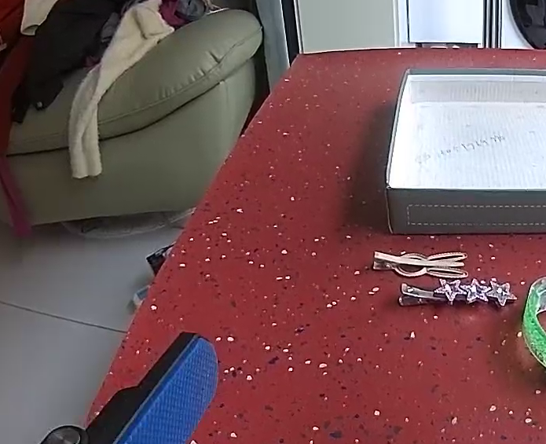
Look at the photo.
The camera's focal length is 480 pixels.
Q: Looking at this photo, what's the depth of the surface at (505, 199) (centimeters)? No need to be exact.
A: 26 centimeters
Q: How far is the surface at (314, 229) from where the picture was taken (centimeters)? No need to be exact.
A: 33 centimeters
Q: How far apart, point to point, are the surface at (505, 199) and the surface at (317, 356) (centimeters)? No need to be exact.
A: 14 centimeters
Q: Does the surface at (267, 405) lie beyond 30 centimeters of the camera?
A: no
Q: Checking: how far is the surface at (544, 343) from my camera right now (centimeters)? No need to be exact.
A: 19 centimeters
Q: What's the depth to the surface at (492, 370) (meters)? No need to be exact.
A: 0.21 meters
